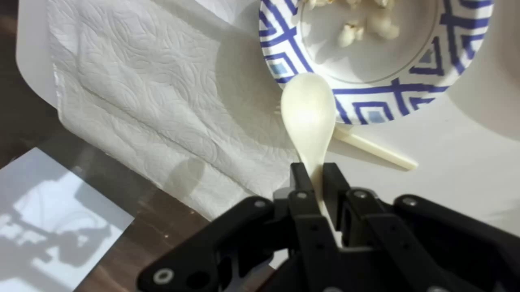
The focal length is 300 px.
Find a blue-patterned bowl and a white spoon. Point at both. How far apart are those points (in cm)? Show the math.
Blue-patterned bowl: pixel (426, 87), depth ≈ 21.6 cm
White spoon: pixel (310, 108), depth ≈ 17.3 cm
Offset in the image plane ≈ 9.3 cm
Depth offset = 21.6 - 17.3 = 4.3 cm
Straight-line distance = √(offset in the image plane² + depth offset²) = √(9.3² + 4.3²) = 10.2 cm
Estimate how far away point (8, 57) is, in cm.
145.8
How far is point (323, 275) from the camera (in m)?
0.074
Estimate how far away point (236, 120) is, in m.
0.330
